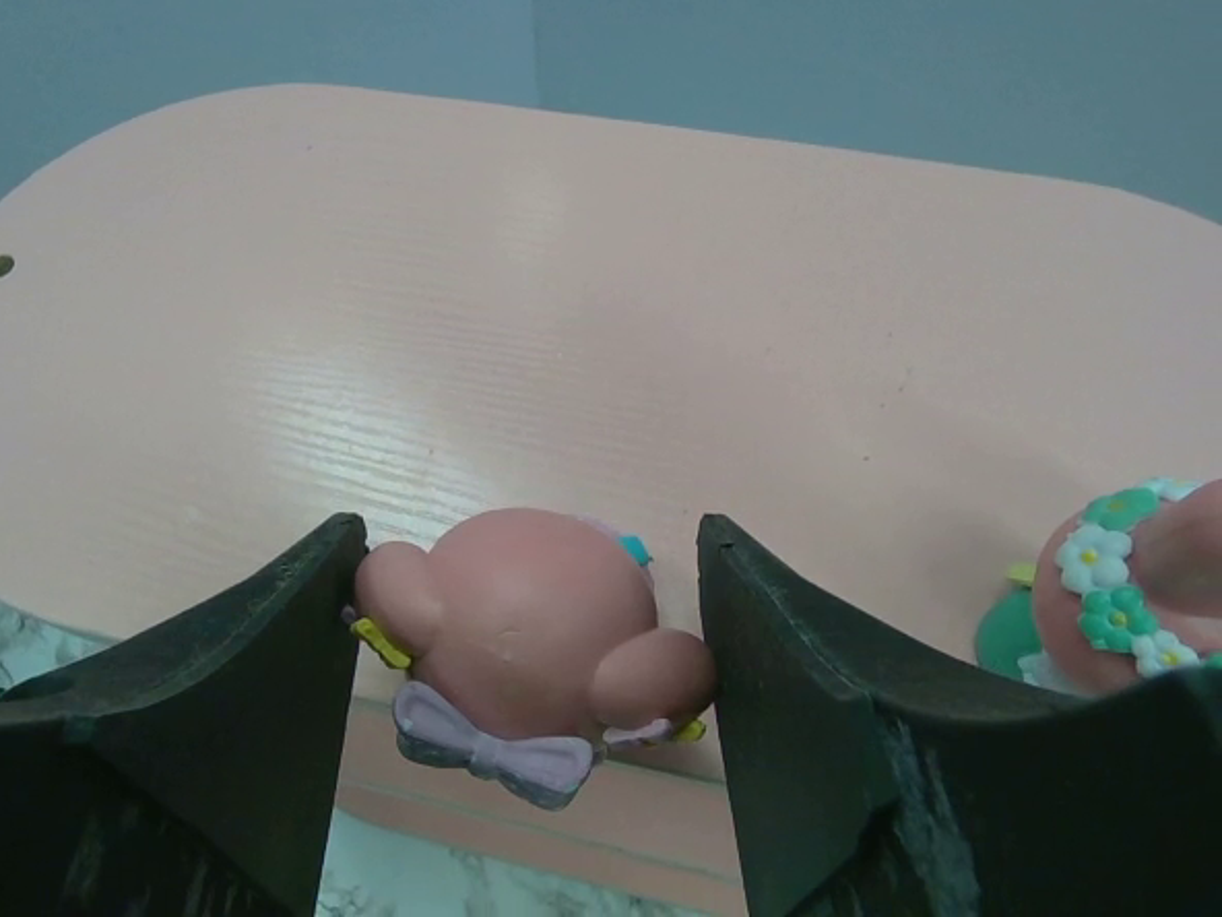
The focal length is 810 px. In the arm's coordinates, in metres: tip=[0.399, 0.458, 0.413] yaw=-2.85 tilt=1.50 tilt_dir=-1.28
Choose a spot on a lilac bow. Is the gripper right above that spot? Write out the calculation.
Lilac bow: pixel (545, 771)
Where the gripper would land: (533, 532)
Gap right in the picture ≈ 0.003 m
Gap up in the picture ≈ -0.043 m
Picture right, in the arm's axes = (cos(yaw), sin(yaw)) = (cos(-2.85), sin(-2.85)) = (-0.958, -0.287)
Picture up, in the arm's axes = (-sin(yaw), cos(yaw)) = (0.287, -0.958)
Move = gap right × picture right + gap up × picture up = 0.003 × (-0.958, -0.287) + (-0.043) × (0.287, -0.958) = (-0.015, 0.040) m
New position = tip + move = (0.399, 0.458) + (-0.015, 0.040) = (0.384, 0.498) m
Length of the move = √((-0.015)² + 0.040²) = 0.043 m
Lined up (within 0.02 m)? 0.043 ≥ 0.02, so no
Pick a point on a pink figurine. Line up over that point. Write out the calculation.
Pink figurine: pixel (523, 633)
Where the gripper would land: (533, 532)
Gap right in the picture ≈ 0.000 m
Gap up in the picture ≈ -0.025 m
Picture right, in the arm's axes = (cos(yaw), sin(yaw)) = (cos(-2.85), sin(-2.85)) = (-0.958, -0.287)
Picture up, in the arm's axes = (-sin(yaw), cos(yaw)) = (0.287, -0.958)
Move = gap right × picture right + gap up × picture up = 0.000 × (-0.958, -0.287) + (-0.025) × (0.287, -0.958) = (-0.007, 0.024) m
New position = tip + move = (0.399, 0.458) + (-0.007, 0.024) = (0.392, 0.482) m
Length of the move = √((-0.007)² + 0.024²) = 0.025 m
Lined up before moving (within 0.02 m)? 0.025 ≥ 0.02, so no
